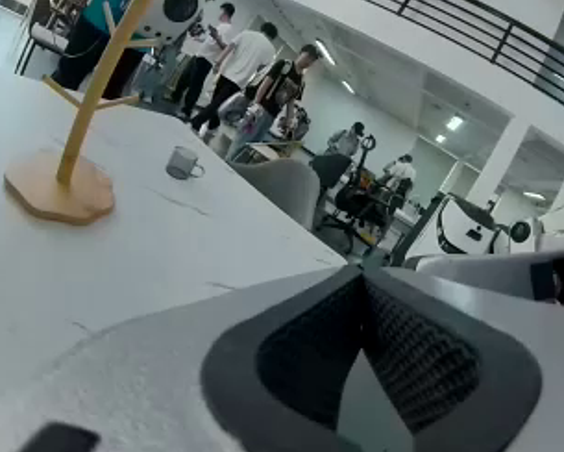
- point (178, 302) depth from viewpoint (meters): 0.36
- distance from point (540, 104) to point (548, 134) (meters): 0.42
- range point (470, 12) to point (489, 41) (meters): 0.51
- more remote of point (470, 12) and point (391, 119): point (391, 119)
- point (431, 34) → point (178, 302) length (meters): 4.09
